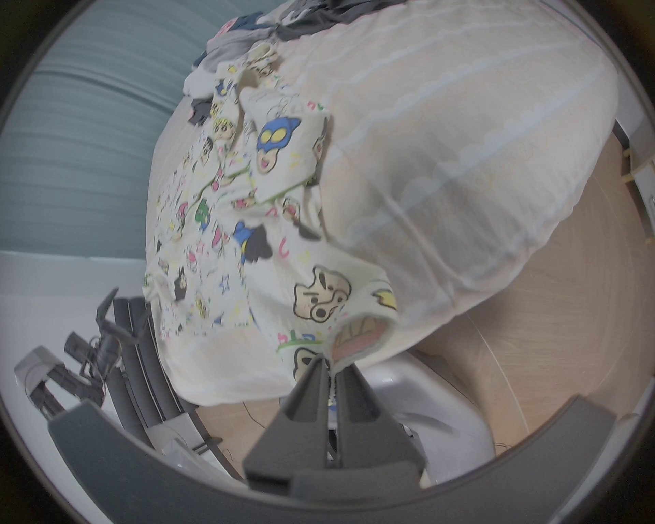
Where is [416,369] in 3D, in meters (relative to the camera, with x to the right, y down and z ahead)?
(0.170, 0.203, 0.282)

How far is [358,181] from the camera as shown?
5.32 inches

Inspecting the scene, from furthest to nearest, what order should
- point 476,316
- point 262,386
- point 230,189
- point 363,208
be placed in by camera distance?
point 476,316 > point 262,386 > point 230,189 > point 363,208

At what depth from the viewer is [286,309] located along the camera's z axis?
0.130 m

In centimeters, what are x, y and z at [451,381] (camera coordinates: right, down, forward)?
(27.4, 26.1, 29.1)

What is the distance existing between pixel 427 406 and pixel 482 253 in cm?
31.7

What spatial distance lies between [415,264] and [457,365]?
1.692 ft

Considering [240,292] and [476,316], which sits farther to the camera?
[476,316]

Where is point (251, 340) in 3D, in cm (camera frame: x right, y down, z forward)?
(-8.6, 8.9, 18.0)

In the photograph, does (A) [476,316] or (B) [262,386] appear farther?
(A) [476,316]

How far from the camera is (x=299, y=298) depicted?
0.413ft

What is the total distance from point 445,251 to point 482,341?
509mm

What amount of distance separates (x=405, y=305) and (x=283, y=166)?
142 mm

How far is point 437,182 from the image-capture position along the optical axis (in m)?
0.109

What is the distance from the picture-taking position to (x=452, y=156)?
10.3cm

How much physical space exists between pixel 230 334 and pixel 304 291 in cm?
14.3

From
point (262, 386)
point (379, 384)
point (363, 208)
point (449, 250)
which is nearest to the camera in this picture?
point (449, 250)

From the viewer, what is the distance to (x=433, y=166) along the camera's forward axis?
4.31 inches

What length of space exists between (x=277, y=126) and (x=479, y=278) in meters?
0.197

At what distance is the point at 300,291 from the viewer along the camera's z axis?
0.126 metres

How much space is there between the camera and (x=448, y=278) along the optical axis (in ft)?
0.368

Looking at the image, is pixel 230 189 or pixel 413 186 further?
pixel 230 189

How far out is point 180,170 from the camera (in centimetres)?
32.4
